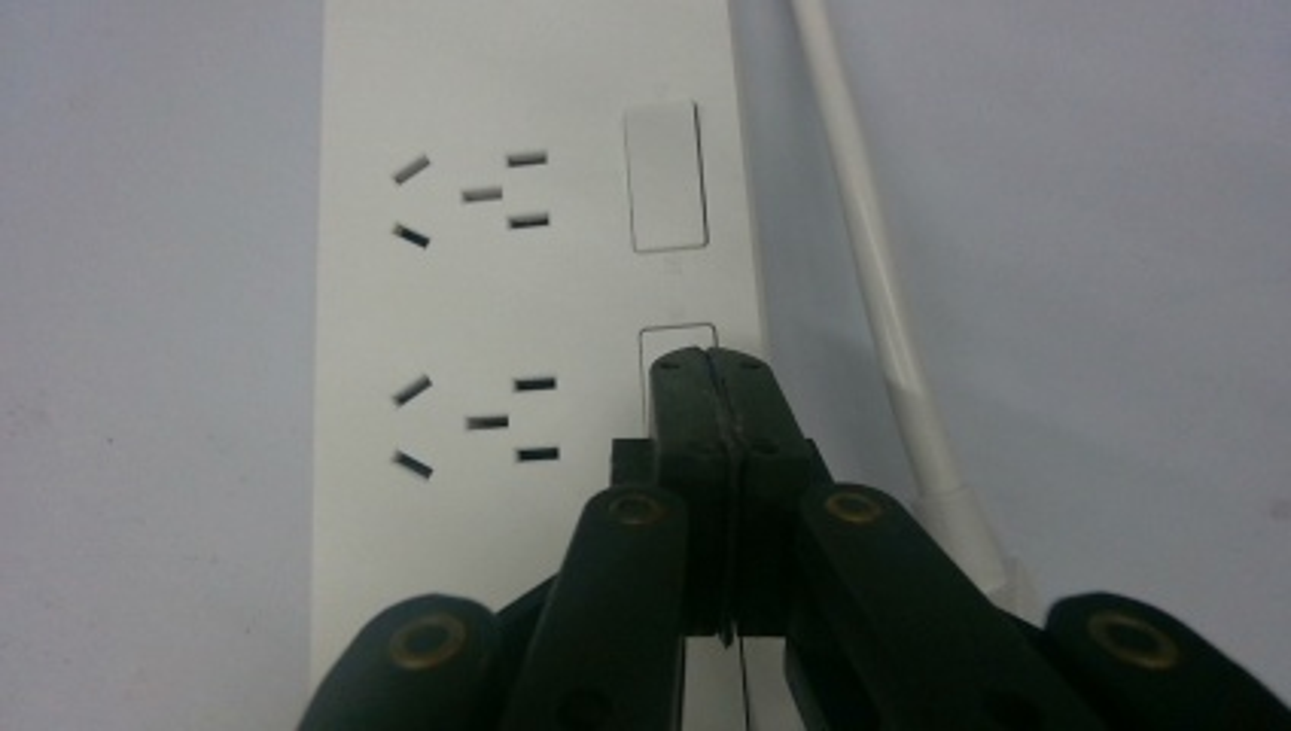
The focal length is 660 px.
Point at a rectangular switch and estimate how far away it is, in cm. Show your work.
Pixel: (662, 126)
Edges: (631, 179), (701, 174)
Size in the image = sqrt((701 - 631)^2 + (179 - 174)^2) = 70 px
Real size ≈ 1.3 cm
Distance = focal length * real size / size in the image = 660 * 1.3 / 70 = 12.3 cm
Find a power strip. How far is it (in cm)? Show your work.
Pixel: (540, 257)
Edges: (318, 339), (762, 339)
Size in the image = 762 - 318 = 444 px
Real size ≈ 8.3 cm
Distance = focal length * real size / size in the image = 660 * 8.3 / 444 = 12.3 cm
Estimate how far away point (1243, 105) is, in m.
0.136
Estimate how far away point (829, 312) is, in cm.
13.7
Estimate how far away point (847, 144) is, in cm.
12.2
